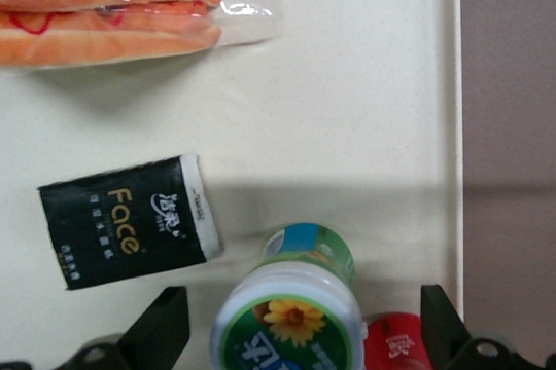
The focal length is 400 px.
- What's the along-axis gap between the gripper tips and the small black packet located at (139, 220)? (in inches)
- 1.5 inches
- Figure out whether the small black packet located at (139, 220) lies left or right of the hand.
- left
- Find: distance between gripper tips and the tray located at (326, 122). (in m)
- 0.091 meters
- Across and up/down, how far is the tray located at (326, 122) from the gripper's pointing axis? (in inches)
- 0.2 inches right, 2.4 inches up
